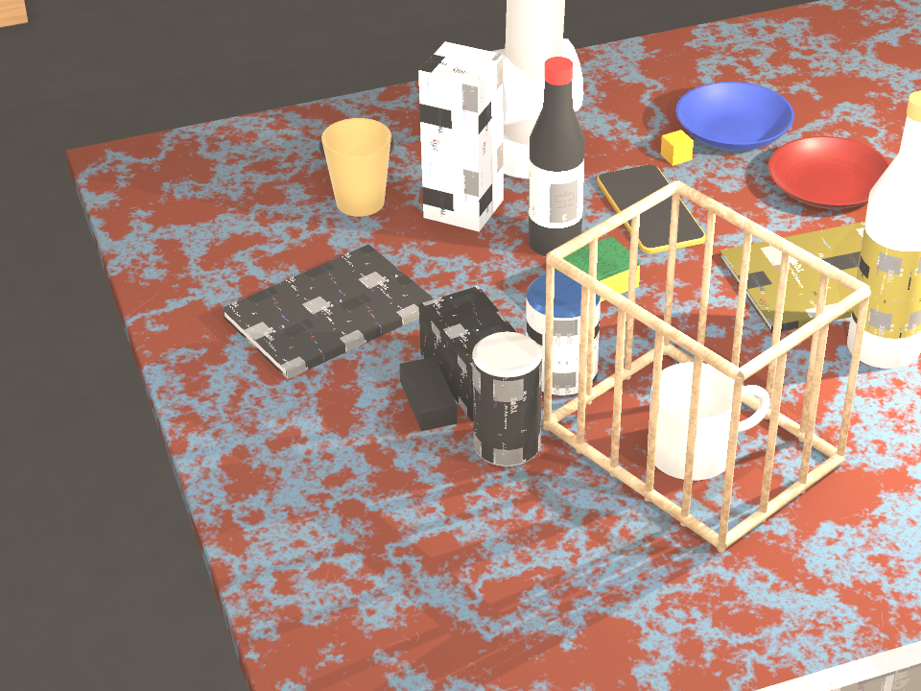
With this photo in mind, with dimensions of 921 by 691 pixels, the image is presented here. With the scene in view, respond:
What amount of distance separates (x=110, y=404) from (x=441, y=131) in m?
1.118

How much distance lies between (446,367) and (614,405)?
0.216 meters

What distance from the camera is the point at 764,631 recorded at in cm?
163.0

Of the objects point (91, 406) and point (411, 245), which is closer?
point (411, 245)

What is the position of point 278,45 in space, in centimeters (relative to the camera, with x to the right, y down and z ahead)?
(-37.7, -62.3, 383.0)

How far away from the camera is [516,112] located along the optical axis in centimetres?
212.9

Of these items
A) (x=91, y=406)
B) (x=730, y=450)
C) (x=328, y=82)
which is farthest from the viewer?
(x=328, y=82)

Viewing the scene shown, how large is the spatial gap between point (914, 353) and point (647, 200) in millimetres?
353

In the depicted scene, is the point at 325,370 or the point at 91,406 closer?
the point at 325,370

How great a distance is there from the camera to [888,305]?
6.088 feet

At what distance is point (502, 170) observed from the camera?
2.121m

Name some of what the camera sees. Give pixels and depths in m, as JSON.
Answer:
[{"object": "box", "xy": [461, 135], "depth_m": 2.030}, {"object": "can", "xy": [507, 398], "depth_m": 1.740}]

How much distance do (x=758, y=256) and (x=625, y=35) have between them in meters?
1.877

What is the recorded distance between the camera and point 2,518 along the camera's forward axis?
2761 mm

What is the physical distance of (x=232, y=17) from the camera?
12.872 feet

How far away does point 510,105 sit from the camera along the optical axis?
211.7 centimetres

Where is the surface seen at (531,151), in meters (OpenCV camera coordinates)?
(0.076, -0.211, 1.999)

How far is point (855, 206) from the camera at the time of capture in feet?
6.989
